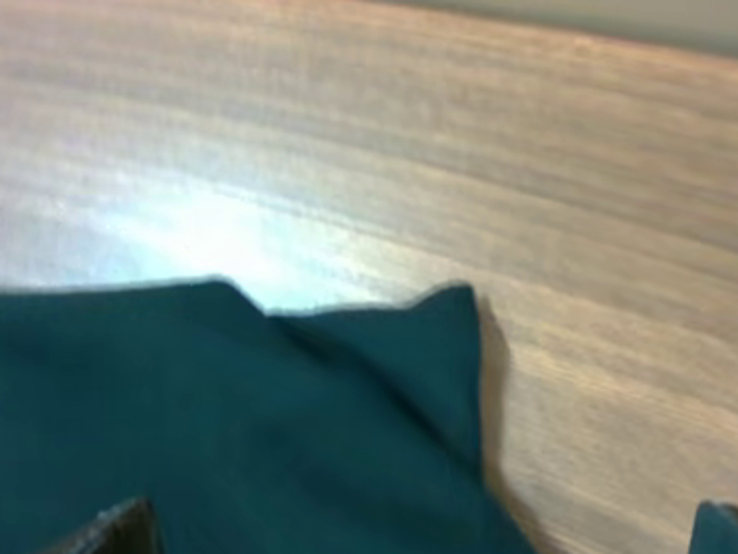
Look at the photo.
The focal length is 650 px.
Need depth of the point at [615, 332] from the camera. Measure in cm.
25.4 cm.
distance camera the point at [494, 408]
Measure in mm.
Its depth is about 258 mm.
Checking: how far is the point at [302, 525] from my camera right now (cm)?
Close to 25.9 cm.
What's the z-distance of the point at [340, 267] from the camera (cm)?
I'd estimate 30.7 cm.
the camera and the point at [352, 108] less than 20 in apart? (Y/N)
Y
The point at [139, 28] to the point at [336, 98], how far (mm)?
155 mm or so.
